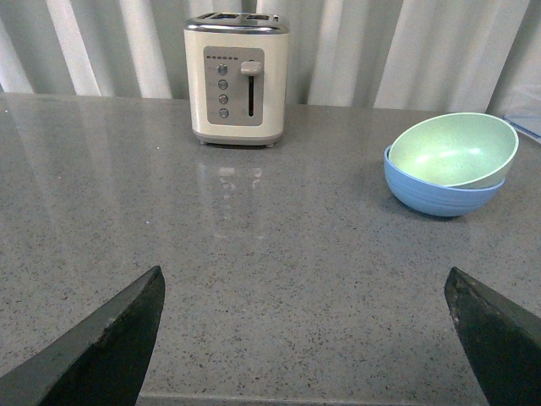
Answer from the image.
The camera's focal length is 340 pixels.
distance from camera to the point at x=141, y=318 in m? Reply in plain English.
Answer: Estimated at 0.084 m.
What's the camera depth reading for the point at x=446, y=189 in m? Reply in plain English.
Answer: About 0.344 m from the camera.
Seen from the camera, which is farther off, the point at x=170, y=201 or the point at x=115, y=31? Reply in plain English.
Answer: The point at x=115, y=31 is further away.
